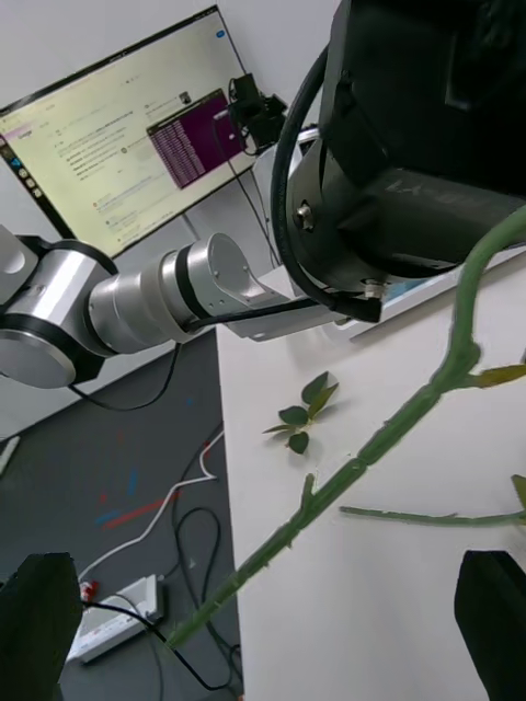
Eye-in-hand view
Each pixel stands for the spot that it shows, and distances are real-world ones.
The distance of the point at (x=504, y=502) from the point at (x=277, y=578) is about 0.7 feet.
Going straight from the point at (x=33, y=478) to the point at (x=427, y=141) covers 9.1 feet.
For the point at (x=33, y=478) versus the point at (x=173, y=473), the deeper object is the point at (x=33, y=478).
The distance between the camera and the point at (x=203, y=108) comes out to 6.3 feet.
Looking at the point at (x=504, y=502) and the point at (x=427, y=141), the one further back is the point at (x=504, y=502).
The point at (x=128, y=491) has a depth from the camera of 6.3 feet.
